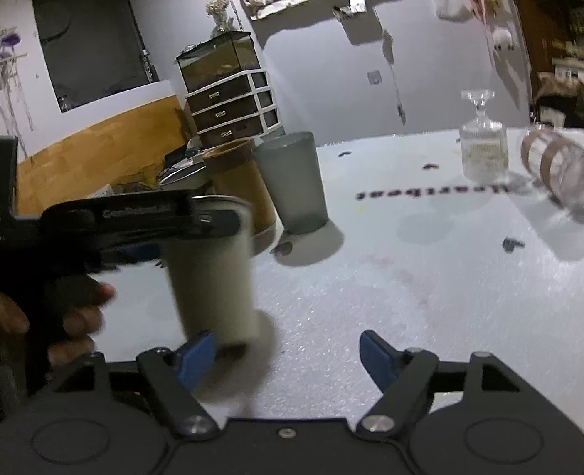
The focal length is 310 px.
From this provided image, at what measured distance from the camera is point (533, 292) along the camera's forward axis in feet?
0.615

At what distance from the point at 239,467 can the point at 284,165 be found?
31.7 centimetres

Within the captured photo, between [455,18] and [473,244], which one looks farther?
[455,18]

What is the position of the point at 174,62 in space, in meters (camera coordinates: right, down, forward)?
(-0.618, -0.940, 1.375)

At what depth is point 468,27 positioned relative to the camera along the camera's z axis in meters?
0.847

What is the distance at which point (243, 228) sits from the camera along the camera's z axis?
20.5 centimetres

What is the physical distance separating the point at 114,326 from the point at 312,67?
1.251m

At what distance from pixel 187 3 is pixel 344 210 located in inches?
59.35

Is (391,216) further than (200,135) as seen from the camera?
No

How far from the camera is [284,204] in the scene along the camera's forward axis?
1.202 ft

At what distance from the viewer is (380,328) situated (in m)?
0.215

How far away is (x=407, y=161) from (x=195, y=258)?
0.438 metres

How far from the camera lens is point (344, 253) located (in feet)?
1.038

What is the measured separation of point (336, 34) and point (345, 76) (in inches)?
7.60

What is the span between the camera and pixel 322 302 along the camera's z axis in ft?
0.850

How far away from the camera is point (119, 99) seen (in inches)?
46.46

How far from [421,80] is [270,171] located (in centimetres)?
106.1

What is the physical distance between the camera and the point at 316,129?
1.348 metres

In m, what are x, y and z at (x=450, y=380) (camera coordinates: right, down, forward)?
(0.050, 0.044, 0.080)

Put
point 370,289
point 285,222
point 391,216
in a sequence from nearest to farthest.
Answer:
1. point 370,289
2. point 391,216
3. point 285,222

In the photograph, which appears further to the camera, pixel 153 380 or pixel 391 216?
pixel 391 216

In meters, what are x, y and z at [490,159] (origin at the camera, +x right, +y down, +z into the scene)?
(0.266, -0.109, 0.345)

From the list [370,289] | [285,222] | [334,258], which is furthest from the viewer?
[285,222]
